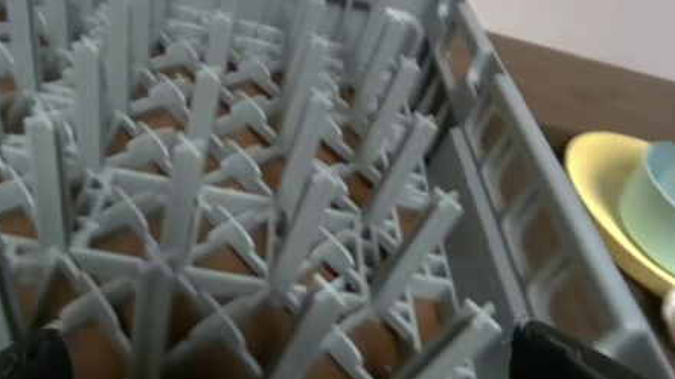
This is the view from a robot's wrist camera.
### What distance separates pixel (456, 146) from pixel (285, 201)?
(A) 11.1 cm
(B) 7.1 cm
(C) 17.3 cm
(A)

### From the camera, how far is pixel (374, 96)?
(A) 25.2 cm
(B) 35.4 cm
(B)

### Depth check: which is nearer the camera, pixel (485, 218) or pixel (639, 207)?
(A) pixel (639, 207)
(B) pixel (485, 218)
(B)

